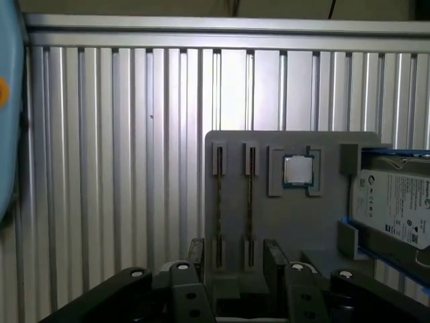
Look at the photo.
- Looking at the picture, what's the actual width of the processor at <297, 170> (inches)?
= 1.3
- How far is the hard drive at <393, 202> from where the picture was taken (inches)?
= 9.4
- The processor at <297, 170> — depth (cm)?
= 30.1
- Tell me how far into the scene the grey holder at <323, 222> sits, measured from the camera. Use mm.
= 316
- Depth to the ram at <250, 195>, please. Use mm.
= 310
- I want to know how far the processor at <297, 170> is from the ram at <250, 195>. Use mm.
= 61
